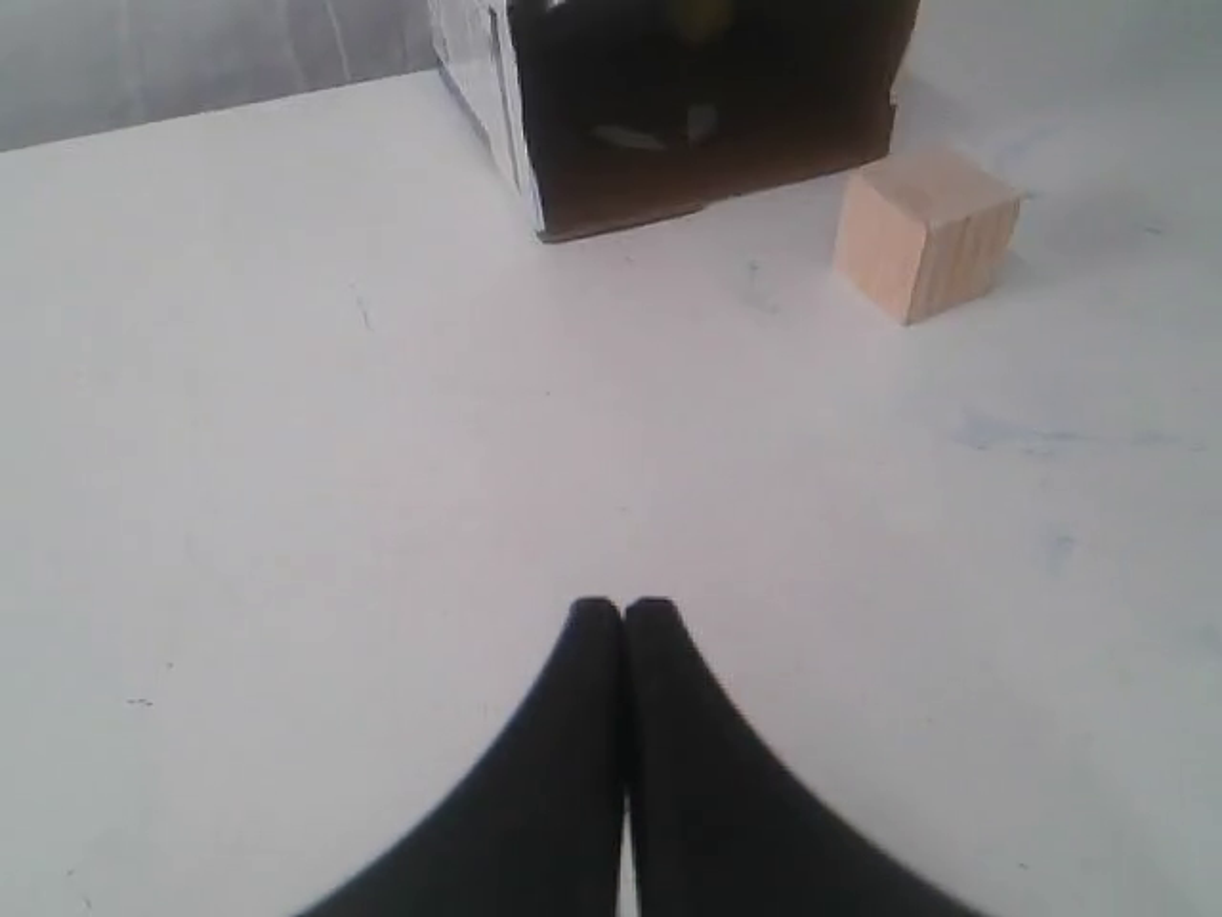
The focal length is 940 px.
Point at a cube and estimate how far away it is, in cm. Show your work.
Pixel: (925, 235)
Edge pixels: (848, 185), (994, 279)
Apparent span = sqrt((994 - 848)**2 + (279 - 185)**2) = 174 px
Physical span ~ 8.9 cm
Distance = focal length * physical span / apparent span = 940 * 8.9 / 174 = 48.1 cm
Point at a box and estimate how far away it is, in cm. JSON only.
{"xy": [573, 132], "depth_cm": 52.1}
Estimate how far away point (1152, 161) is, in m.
0.605
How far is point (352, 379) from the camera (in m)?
0.475
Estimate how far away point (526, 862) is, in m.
0.065
